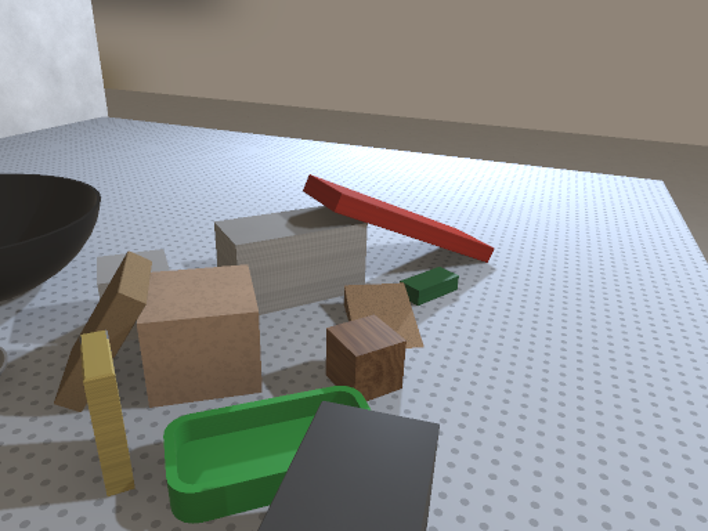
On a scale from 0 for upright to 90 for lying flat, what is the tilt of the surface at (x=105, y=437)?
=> 0 degrees
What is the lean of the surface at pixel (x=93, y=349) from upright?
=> 90 degrees
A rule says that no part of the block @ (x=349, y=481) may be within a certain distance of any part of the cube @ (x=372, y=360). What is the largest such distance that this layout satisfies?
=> 6.9 centimeters
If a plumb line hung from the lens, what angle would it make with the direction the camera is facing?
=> 65 degrees
